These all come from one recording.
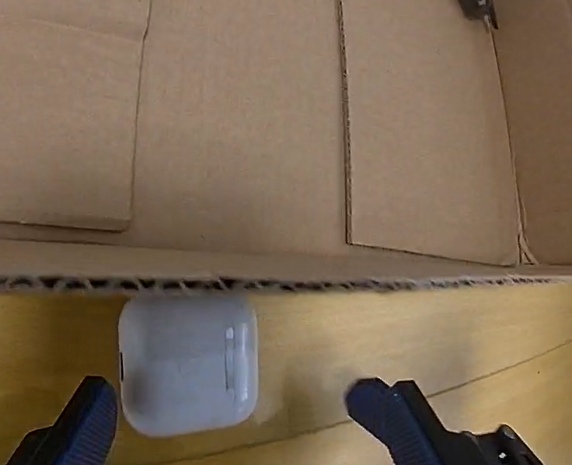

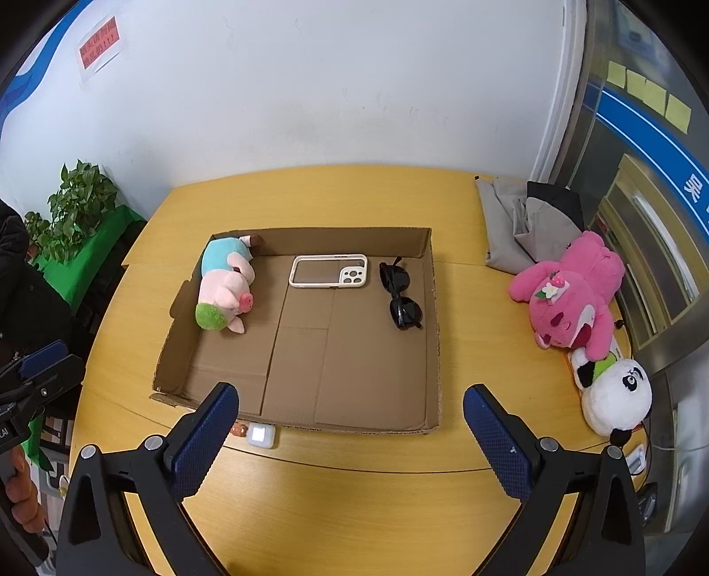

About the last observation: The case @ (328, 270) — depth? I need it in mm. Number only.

540

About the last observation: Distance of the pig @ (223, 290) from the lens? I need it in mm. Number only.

422

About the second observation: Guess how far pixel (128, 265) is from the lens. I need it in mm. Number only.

640

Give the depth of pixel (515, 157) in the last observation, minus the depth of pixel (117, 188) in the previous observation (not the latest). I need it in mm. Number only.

520

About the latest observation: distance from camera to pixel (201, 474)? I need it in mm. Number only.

69

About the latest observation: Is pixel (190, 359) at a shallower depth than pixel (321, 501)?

No.

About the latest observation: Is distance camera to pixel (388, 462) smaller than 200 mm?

No.

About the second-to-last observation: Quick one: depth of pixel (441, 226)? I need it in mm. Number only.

237

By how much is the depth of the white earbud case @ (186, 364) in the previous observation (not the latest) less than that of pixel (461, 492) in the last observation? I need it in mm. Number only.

190

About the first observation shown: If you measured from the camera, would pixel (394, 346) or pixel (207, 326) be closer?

pixel (207, 326)

